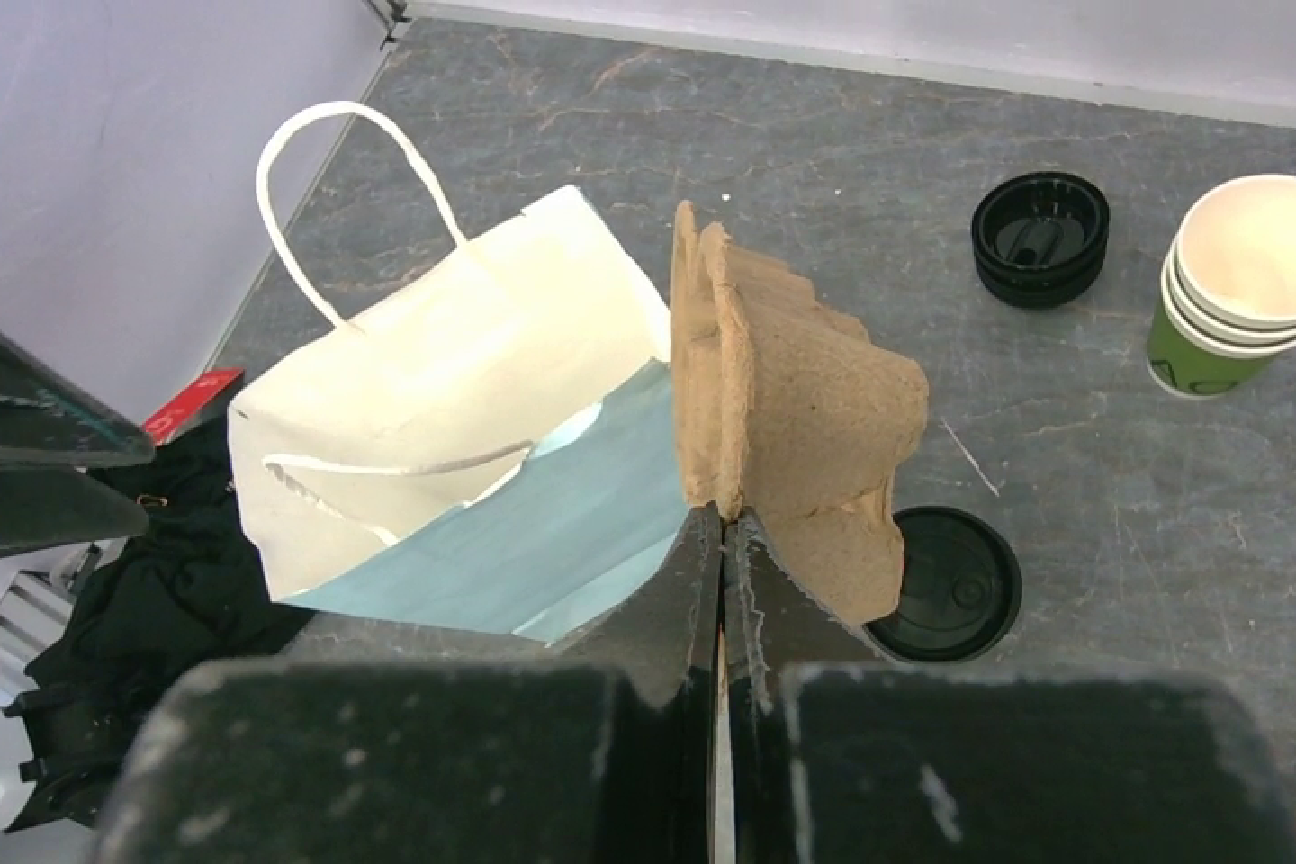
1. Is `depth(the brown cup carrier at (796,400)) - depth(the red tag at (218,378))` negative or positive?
negative
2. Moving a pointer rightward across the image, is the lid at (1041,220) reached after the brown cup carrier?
yes
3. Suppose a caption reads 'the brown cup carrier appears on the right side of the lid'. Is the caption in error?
yes
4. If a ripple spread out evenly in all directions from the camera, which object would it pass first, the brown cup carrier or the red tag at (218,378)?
the brown cup carrier
